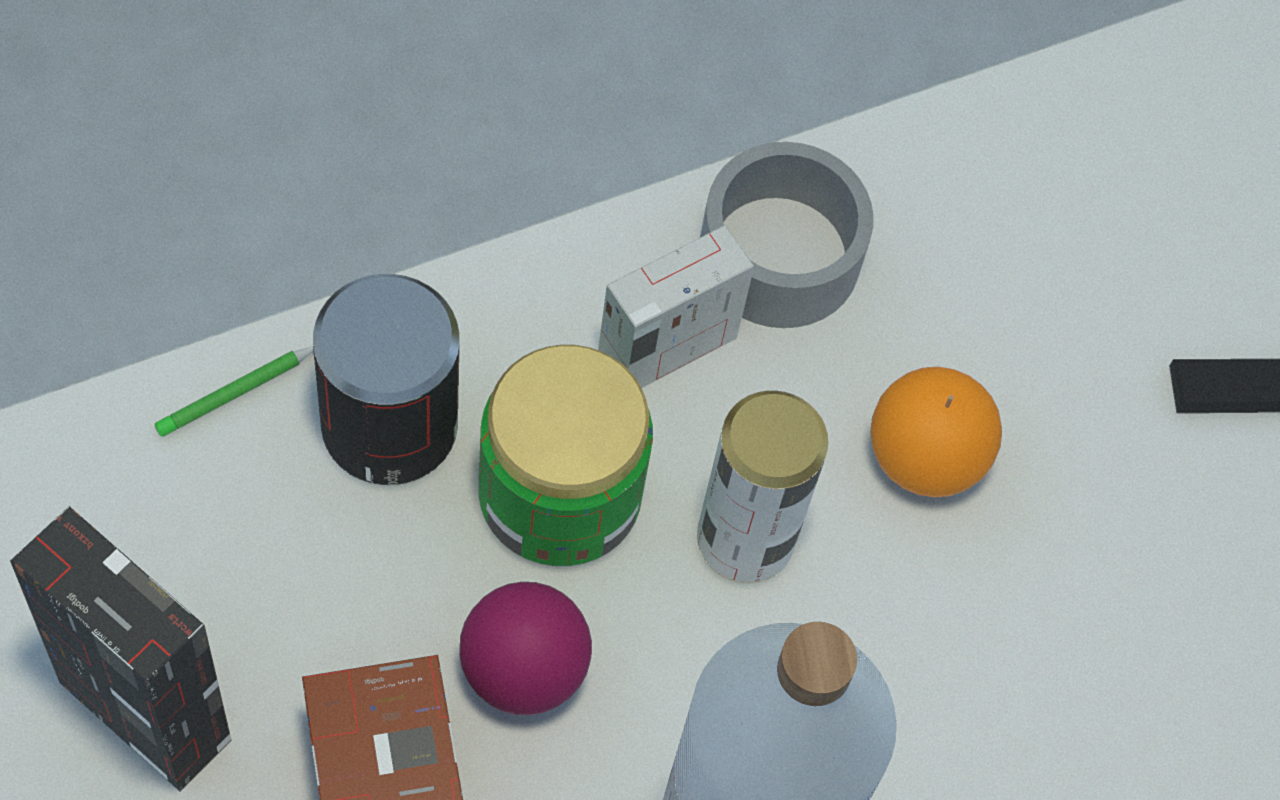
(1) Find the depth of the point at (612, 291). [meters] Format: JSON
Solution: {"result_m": 1.30}
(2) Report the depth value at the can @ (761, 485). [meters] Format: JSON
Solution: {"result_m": 1.21}
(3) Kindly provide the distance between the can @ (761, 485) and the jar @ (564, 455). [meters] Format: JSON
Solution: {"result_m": 0.10}
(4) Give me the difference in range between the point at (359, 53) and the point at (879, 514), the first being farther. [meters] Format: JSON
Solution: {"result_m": 0.97}
